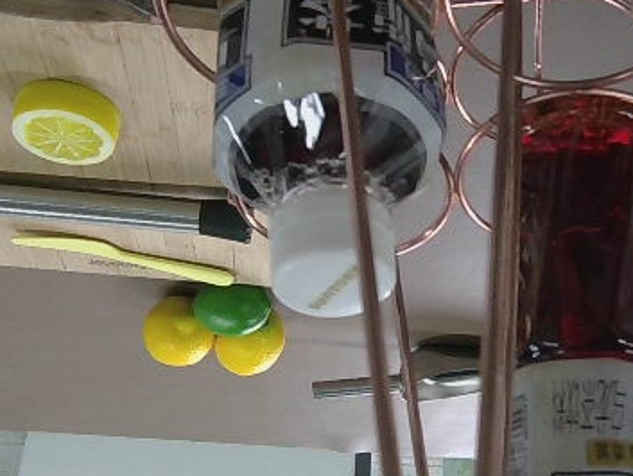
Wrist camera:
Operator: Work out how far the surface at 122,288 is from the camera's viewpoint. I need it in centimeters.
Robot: Approx. 80.0 cm.
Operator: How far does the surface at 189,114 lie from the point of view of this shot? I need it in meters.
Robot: Approx. 0.514 m.
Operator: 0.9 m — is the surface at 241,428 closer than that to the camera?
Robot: Nope.
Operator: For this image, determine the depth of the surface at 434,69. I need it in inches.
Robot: Approx. 10.0 in.
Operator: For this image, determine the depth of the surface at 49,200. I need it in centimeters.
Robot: Approx. 59.2 cm.
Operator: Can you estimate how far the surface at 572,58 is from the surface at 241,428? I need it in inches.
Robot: Approx. 35.4 in.
